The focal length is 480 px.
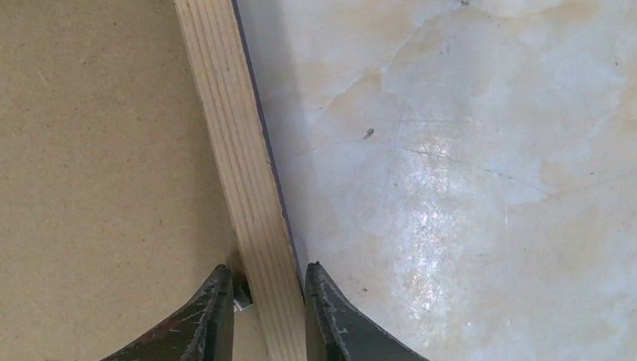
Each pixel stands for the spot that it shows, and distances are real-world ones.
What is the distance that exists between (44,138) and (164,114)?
39mm

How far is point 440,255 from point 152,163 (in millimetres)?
98

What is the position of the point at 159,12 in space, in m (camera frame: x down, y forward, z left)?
(-0.049, 0.139, 0.047)

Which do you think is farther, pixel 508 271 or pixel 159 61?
pixel 508 271

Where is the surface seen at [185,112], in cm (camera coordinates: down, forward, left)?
(-2.1, 14.5, 4.1)

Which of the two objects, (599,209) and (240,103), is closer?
(240,103)

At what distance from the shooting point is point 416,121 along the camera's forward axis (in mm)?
151

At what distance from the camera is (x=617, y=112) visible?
0.505 feet

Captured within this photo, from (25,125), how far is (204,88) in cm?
5.9

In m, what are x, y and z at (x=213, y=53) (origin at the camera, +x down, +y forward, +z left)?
(-0.035, 0.134, 0.030)

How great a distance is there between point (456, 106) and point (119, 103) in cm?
10.3

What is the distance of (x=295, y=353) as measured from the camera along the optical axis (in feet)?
0.498

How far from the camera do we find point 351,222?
0.156 meters

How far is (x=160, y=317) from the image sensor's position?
6.19 inches

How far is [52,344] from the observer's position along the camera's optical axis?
15.7 cm

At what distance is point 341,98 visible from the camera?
148mm

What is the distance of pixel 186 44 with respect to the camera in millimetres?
134

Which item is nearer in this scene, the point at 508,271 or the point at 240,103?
the point at 240,103

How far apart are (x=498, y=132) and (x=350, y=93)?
4.8 cm

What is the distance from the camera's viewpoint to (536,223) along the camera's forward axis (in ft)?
0.524

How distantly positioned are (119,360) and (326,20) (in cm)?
10.9
